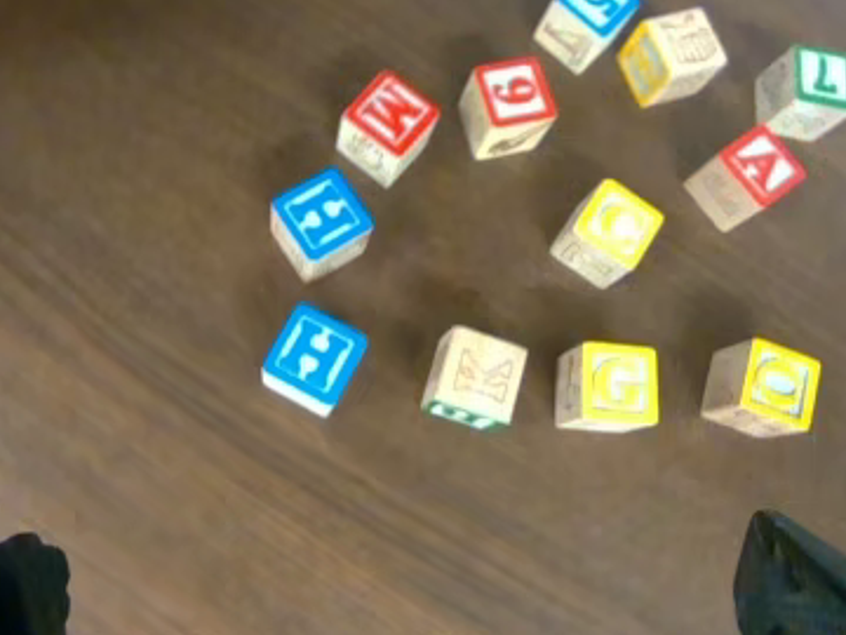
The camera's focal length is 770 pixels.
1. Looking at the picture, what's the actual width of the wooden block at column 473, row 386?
3.3 cm
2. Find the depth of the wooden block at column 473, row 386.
28.7 cm
